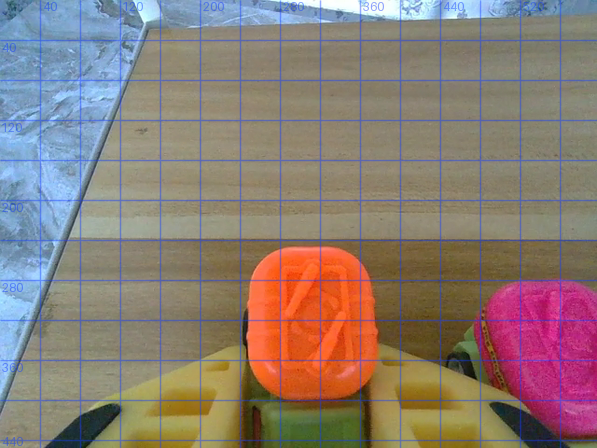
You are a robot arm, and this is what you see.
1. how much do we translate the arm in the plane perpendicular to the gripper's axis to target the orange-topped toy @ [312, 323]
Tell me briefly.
About 0.1 inches to the right and 1.1 inches up.
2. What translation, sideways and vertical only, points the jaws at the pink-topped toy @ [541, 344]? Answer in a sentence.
Shift it 1.8 inches to the right and 0.8 inches up.
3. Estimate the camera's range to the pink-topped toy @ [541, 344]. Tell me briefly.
2.8 inches from the camera.
